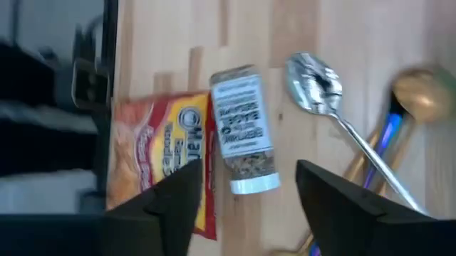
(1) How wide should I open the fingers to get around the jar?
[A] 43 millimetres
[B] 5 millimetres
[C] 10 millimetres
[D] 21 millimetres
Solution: A
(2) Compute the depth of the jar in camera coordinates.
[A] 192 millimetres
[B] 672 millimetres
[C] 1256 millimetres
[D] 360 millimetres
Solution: A
